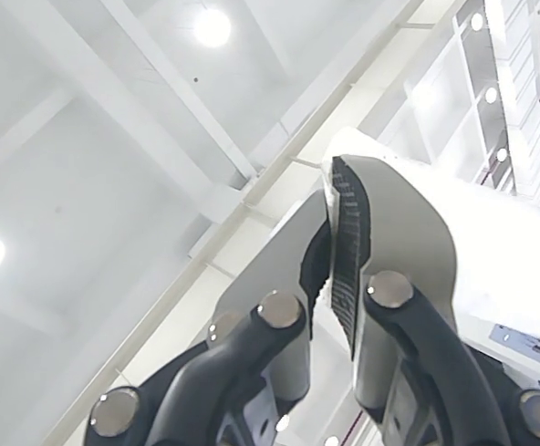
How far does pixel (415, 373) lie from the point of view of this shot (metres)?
0.075 metres.
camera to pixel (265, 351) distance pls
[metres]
0.083 metres.
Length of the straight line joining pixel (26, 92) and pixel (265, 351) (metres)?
3.204 metres.
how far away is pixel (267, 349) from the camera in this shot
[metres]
0.083 metres.
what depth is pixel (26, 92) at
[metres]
2.813 metres.
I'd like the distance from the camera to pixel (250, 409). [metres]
0.082 metres.
